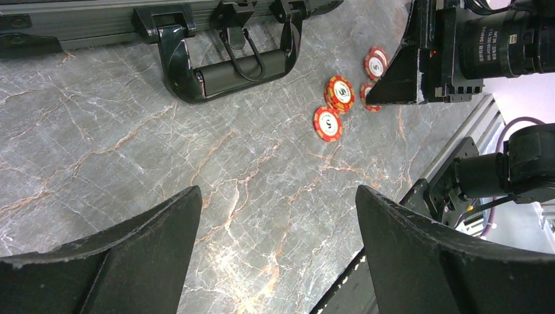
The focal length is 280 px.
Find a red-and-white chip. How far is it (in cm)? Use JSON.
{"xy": [328, 127], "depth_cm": 30.9}
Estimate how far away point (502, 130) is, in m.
0.604
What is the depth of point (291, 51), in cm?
26.8
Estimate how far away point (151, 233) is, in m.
0.091
